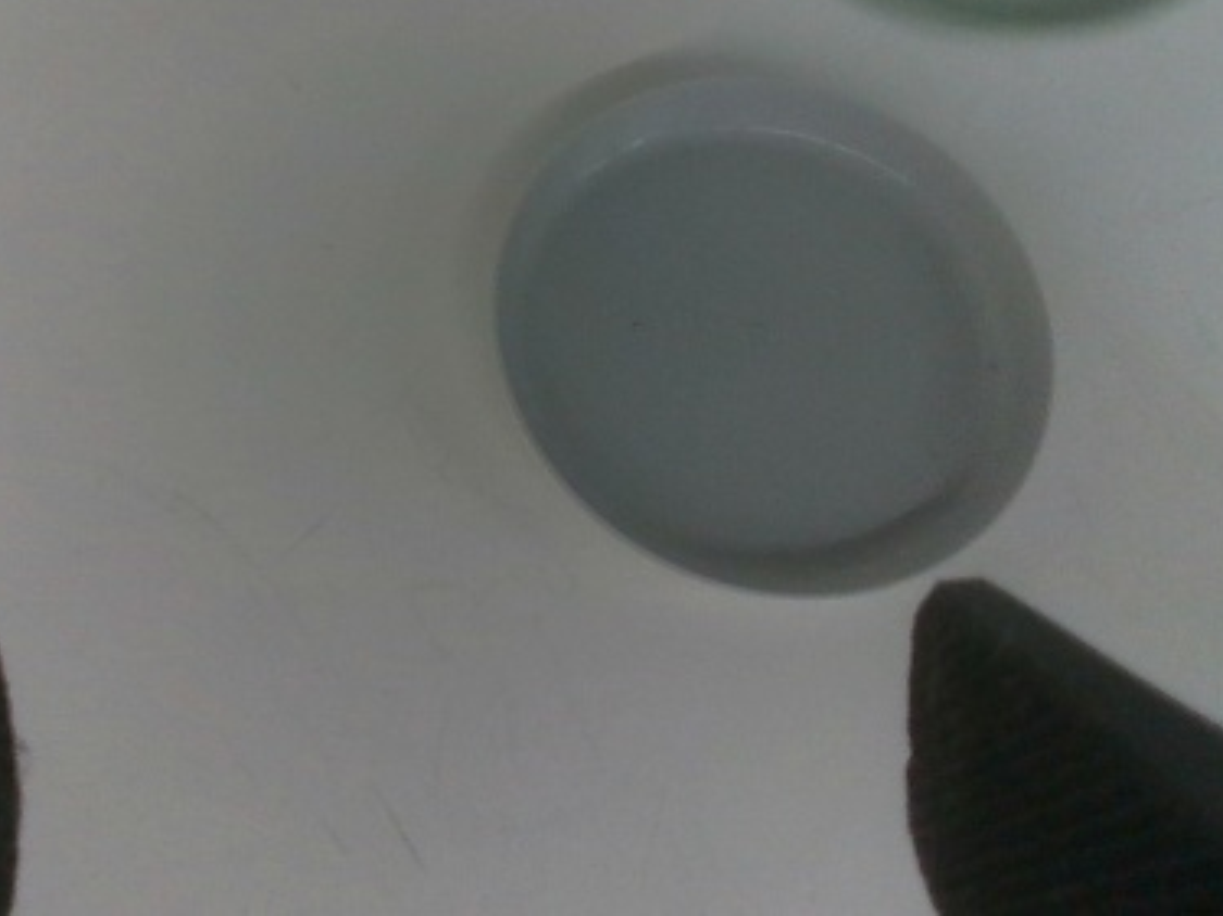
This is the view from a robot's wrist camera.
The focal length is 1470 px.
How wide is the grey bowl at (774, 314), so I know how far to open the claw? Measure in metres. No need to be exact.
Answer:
0.19 metres
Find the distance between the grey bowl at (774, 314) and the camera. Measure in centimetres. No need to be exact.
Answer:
52 centimetres
